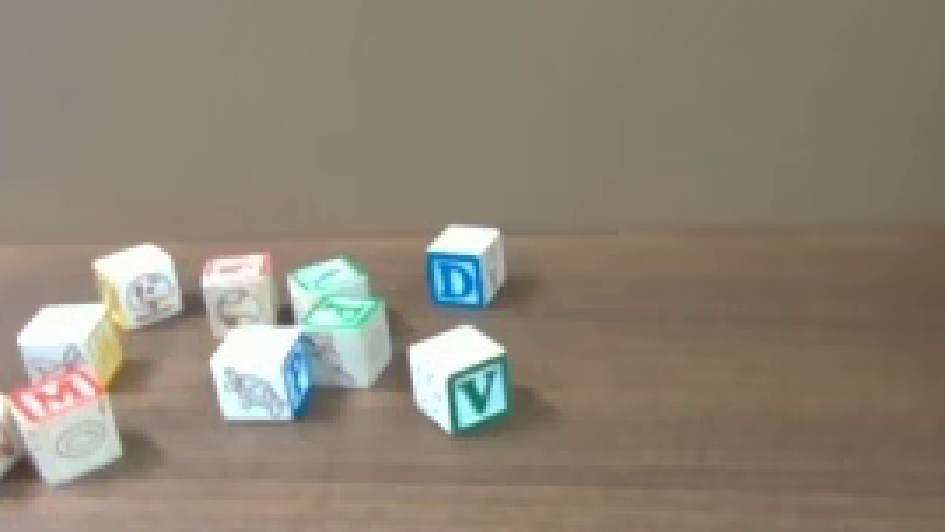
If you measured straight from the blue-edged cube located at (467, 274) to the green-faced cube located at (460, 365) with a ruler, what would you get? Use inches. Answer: Around 4.1 inches.
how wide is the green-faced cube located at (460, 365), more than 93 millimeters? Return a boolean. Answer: False
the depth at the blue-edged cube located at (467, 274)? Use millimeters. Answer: Around 549 millimeters.
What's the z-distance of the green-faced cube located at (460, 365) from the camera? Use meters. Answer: Around 0.452 meters.
